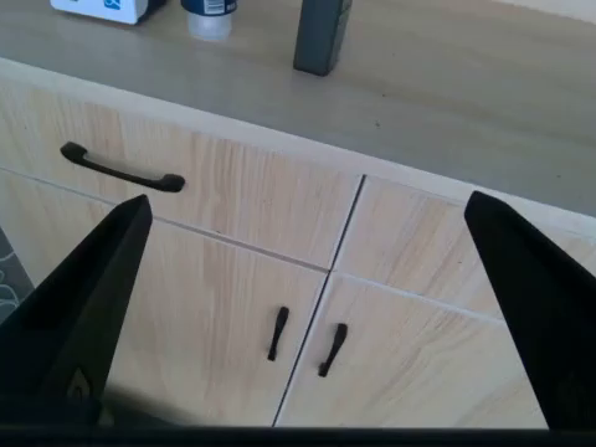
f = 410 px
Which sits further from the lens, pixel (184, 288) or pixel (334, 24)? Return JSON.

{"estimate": "pixel (184, 288)"}

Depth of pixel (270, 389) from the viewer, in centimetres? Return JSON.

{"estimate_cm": 59.1}

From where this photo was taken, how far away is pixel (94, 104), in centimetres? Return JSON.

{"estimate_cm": 31.6}

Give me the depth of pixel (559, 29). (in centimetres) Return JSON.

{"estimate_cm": 56.0}

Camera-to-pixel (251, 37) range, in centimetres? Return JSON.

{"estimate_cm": 44.7}

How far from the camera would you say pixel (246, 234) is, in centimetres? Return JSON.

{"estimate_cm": 35.1}

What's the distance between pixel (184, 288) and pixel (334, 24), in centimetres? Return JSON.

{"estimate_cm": 30.4}

